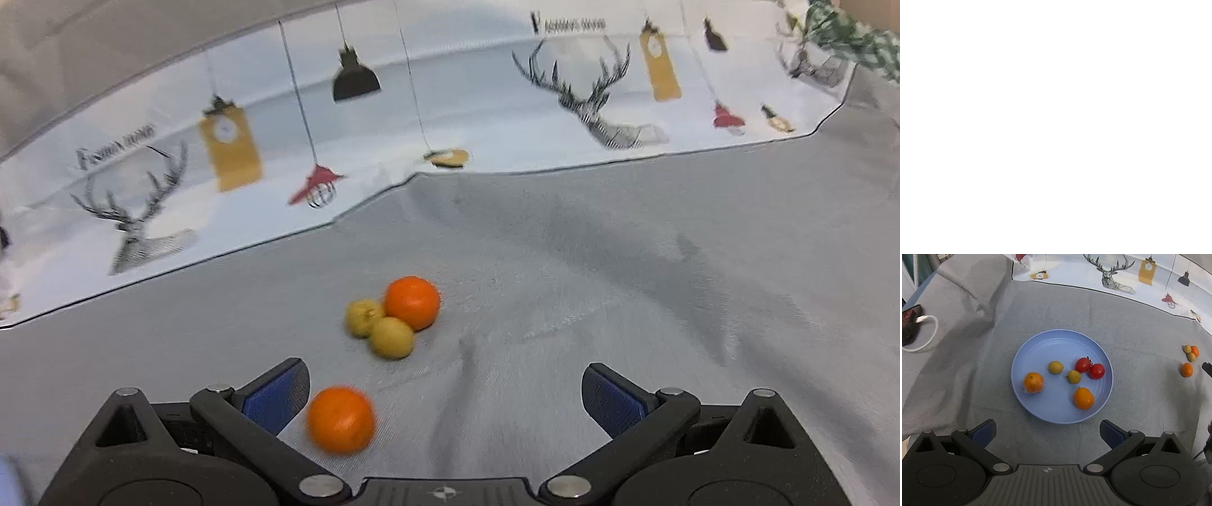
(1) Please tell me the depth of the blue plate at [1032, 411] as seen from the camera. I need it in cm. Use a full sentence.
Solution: The depth of the blue plate at [1032, 411] is 27.1 centimeters.
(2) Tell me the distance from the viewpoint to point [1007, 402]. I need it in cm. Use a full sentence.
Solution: From the lens, point [1007, 402] is about 29.0 centimeters away.
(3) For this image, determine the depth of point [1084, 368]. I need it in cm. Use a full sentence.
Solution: The camera's distance to point [1084, 368] comes out to 30.0 centimeters.
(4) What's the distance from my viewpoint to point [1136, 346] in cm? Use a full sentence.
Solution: The picture puts point [1136, 346] at a depth of 35.5 centimeters.
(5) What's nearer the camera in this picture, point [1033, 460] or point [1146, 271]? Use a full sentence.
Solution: Of point [1146, 271] and point [1033, 460], the one nearer the lens is point [1033, 460].
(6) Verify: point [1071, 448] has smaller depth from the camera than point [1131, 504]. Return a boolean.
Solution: false
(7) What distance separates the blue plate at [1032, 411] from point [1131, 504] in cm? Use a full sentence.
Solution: As the crow flies, the blue plate at [1032, 411] to point [1131, 504] is 24.5 centimeters.
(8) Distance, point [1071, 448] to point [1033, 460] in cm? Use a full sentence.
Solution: Point [1033, 460] lies at a distance from point [1071, 448] of about 7.3 centimeters.
